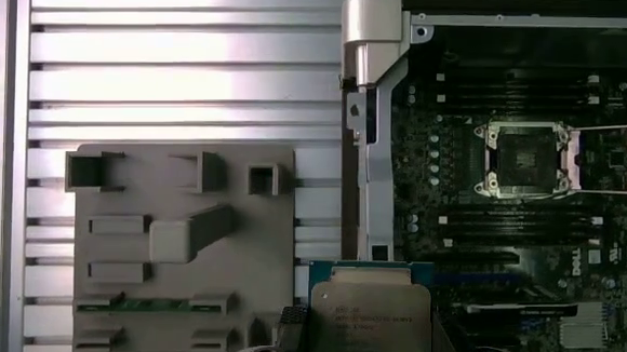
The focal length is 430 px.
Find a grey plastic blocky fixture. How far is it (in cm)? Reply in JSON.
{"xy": [184, 261], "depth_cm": 28.9}
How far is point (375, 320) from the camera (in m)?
0.15
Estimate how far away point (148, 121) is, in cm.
43.9
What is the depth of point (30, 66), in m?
0.44
